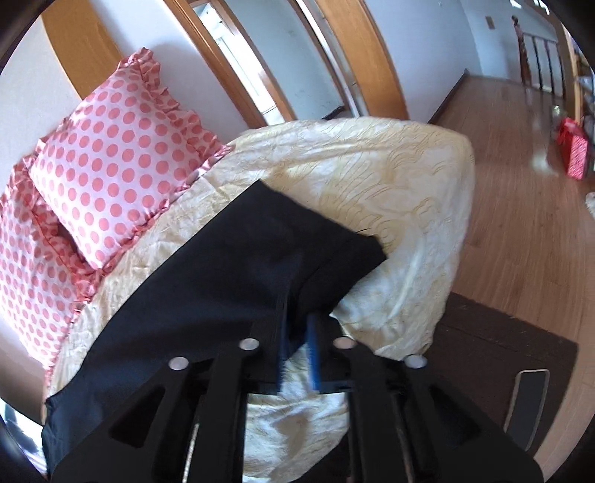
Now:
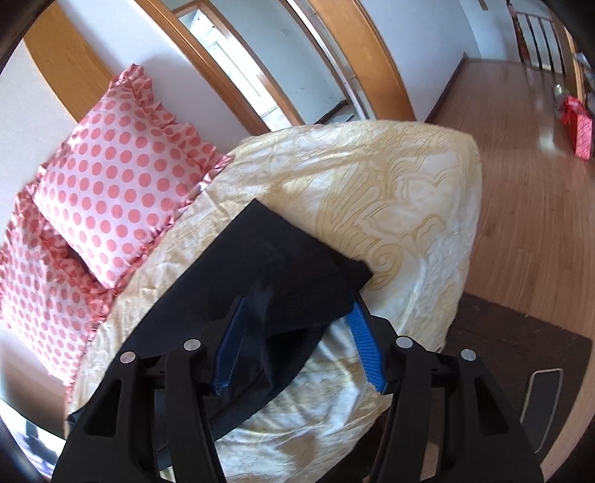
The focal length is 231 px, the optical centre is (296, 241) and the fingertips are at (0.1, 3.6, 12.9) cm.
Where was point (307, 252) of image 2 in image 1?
[314, 227]
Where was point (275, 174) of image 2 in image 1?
[277, 161]
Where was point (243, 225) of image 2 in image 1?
[247, 203]
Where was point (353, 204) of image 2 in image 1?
[356, 187]
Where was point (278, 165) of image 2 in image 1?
[280, 154]
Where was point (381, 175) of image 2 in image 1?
[382, 164]
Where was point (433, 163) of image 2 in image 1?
[431, 156]
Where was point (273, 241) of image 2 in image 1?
[279, 217]
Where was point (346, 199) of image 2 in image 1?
[348, 183]
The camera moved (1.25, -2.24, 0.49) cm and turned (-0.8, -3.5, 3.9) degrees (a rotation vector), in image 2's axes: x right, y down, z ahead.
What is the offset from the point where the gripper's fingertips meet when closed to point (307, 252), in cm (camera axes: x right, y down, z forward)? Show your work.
Match in image 1: (314, 227)
Lens distortion: small
With the camera's turn undone = (314, 227) rotated by (0.8, 3.5, -3.9) degrees = (327, 222)
Shift in y = 222 − 252 = -30 px
Pixels from centre = 222 − 241 = -19 px
Depth = (focal length × move down − pixels from centre × move ahead) ÷ shift = (231 × (-2.24) − (-19) × 0.49) ÷ (-30) = (-517.44 − (-9.31)) ÷ (-30) = -508.13 ÷ (-30) = 16.9 cm
Right of the camera = (x − centre x) × depth ÷ focal length = (307 − 296) × 16.9 ÷ 231 = 0.8 cm
Down from the camera = (y − centre y) × depth ÷ focal length = (252 − 241) × 16.9 ÷ 231 = 0.8 cm
From the fingertips = (right, down, depth) − fingertips = (0.8, 0.8, 16.9) − (0.1, 3.6, 12.9) = (0.7, -2.8, 4.0) cm
Would closing now pinch that exact spot? no
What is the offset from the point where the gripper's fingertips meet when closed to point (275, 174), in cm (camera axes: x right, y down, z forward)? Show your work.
Match in image 1: (277, 161)
Lens distortion: too large to triangulate
Depth by eye ≈ 28.1 cm
Right of the camera ≈ -2.7 cm
Down from the camera ≈ -8.5 cm
From the fingertips = (right, down, depth) − fingertips = (-2.7, -8.5, 28.1) − (0.1, 3.6, 12.9) = (-2.8, -12.1, 15.2) cm
Would closing now pinch that exact spot? no
